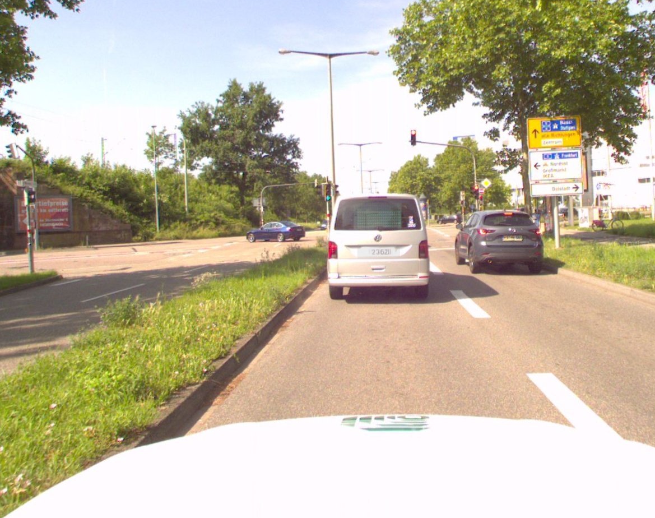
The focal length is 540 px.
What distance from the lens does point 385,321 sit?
7883 millimetres

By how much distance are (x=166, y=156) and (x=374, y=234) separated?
184 feet

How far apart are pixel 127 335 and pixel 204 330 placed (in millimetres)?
896

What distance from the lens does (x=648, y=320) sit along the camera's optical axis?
23.8ft

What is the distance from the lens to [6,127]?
17.1 meters

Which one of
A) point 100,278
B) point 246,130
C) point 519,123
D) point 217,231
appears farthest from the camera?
point 246,130

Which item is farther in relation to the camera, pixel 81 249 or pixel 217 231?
pixel 217 231

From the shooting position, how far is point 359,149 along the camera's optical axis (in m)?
63.8

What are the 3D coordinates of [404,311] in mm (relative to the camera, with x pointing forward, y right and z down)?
(8544, 1256, 809)

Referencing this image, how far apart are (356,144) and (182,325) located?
5977cm

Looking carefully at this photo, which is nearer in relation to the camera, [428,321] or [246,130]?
[428,321]

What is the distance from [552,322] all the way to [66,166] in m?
50.1

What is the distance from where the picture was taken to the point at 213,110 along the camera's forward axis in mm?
75910

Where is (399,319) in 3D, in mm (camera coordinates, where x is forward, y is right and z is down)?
(8027, 1096, 868)

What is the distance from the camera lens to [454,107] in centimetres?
2211

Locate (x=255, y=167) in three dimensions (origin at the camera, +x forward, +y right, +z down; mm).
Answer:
(73782, -9350, -12274)

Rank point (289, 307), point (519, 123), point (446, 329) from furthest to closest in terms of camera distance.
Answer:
point (519, 123), point (289, 307), point (446, 329)

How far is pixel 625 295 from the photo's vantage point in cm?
964

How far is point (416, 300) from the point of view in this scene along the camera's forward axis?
9.74 m

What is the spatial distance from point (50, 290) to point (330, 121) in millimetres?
16939

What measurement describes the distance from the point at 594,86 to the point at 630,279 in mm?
10726

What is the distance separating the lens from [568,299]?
934cm
